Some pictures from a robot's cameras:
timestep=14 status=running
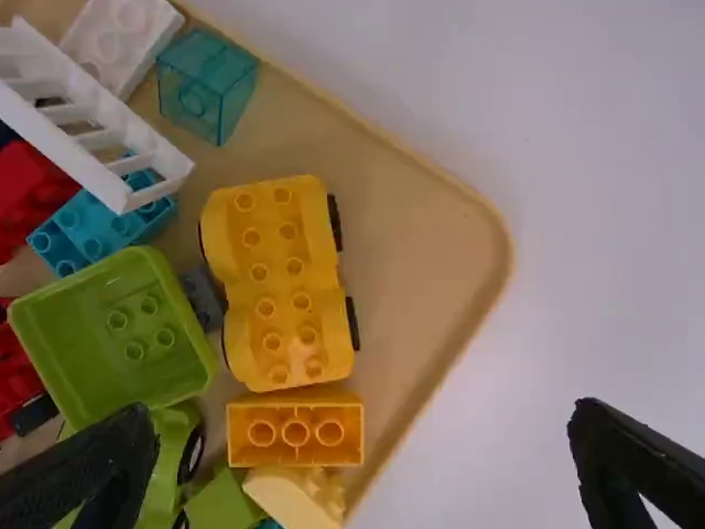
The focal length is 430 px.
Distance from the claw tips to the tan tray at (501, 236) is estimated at 15.1 centimetres.
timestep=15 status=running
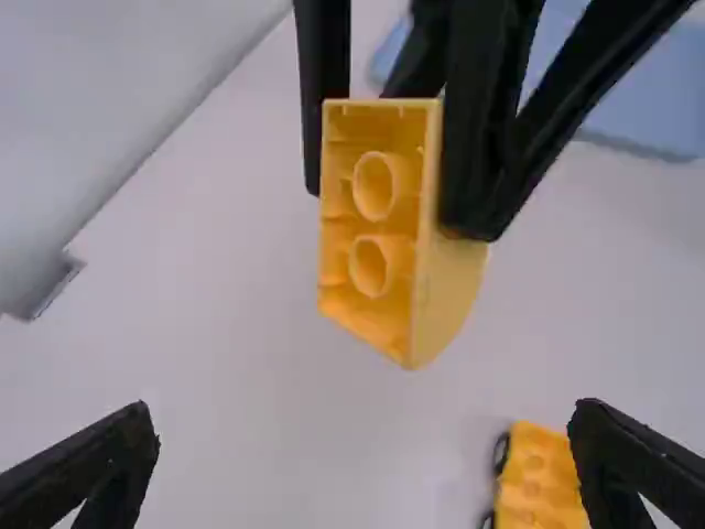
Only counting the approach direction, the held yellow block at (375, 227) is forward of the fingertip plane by 0.8 centimetres.
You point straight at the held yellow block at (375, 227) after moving 0.2 centimetres right and 4.3 centimetres up.
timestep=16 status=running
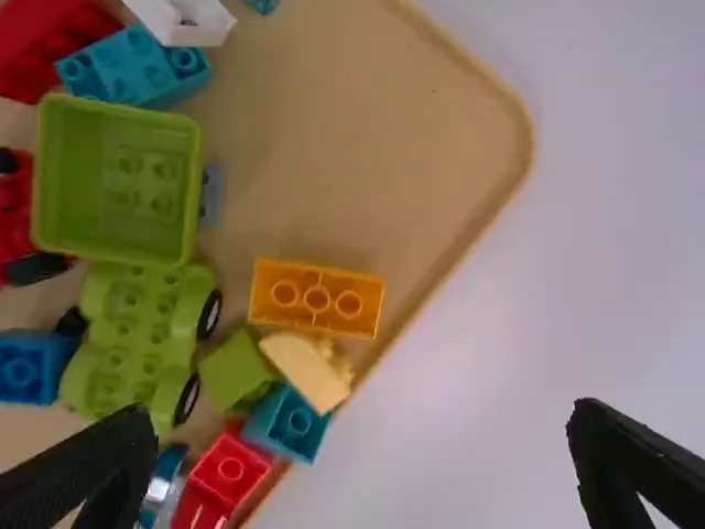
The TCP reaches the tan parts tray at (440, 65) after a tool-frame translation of 4.1 centimetres right, 6.9 centimetres up and 17.6 centimetres forward.
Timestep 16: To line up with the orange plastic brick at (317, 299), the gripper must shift left.
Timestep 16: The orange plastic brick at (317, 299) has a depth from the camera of 21.8 centimetres.
